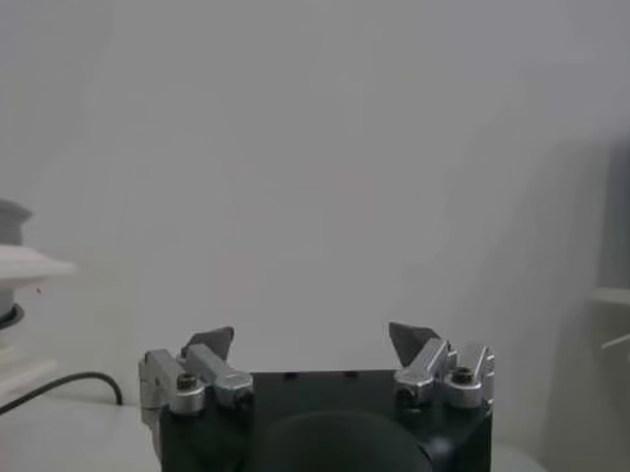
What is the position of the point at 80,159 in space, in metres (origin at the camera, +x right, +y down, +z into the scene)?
(-0.297, -0.096, 0.524)

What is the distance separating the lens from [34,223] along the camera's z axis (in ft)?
1.69

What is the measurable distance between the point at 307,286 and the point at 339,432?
42.7cm

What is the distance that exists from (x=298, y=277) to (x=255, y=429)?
41.6cm

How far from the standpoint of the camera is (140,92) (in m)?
0.53

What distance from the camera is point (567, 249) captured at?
0.58 meters

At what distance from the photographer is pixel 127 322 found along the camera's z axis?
1.704 ft

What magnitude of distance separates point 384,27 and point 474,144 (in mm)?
196

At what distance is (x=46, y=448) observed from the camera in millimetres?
389

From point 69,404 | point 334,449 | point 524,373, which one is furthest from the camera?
point 524,373

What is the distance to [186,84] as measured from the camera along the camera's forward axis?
21.26 inches

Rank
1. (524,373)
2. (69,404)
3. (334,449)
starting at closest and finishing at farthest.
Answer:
(334,449), (69,404), (524,373)

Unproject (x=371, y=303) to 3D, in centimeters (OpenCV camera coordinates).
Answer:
(7.3, 8.7, 55.0)

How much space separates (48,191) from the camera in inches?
20.44

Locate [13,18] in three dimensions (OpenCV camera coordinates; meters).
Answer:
(-0.383, -0.276, 0.524)

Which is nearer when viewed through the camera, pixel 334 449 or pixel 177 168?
pixel 334 449

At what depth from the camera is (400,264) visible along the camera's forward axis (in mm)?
557

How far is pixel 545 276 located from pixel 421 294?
17.5 cm

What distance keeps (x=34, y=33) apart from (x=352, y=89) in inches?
16.23

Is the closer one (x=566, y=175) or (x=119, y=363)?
(x=119, y=363)

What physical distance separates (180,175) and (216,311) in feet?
0.59

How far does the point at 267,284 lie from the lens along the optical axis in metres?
0.54
